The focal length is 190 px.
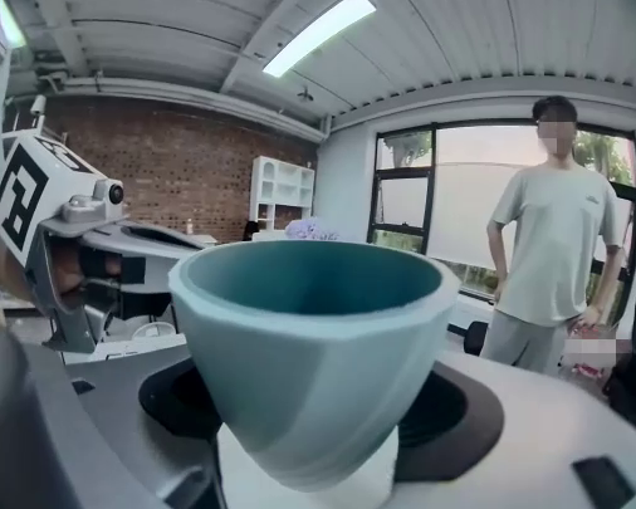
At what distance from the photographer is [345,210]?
118.92 inches

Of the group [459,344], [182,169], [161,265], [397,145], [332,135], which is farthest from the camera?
[332,135]

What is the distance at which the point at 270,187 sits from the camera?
2.718m

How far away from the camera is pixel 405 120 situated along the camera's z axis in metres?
2.147

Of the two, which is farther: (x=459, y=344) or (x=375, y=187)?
(x=375, y=187)

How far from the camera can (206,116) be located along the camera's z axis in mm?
2053

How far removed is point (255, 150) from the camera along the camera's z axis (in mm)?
2655

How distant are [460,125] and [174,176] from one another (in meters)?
3.787

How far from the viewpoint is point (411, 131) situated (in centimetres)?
230.7

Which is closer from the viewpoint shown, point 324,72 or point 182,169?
point 324,72

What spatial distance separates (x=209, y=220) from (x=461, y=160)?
11.489 feet

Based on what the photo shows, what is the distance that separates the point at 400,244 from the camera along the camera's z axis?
2728mm

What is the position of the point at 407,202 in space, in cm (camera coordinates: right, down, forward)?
(130.9, -74.5, 255.9)

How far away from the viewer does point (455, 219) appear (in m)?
2.065

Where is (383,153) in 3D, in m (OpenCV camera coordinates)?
(1.068, -1.617, 2.750)

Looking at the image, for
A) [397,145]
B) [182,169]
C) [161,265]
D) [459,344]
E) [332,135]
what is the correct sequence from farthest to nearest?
1. [332,135]
2. [397,145]
3. [182,169]
4. [459,344]
5. [161,265]

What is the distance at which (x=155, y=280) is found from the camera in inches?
4.27

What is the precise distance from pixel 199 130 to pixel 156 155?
66.8 cm

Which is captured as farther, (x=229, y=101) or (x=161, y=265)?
(x=229, y=101)

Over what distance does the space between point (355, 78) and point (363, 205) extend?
5.786 ft

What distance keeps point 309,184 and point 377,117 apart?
1.518 meters

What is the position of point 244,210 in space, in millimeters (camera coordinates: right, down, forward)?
(-1139, -679, 2785)

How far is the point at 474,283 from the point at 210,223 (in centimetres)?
362.5
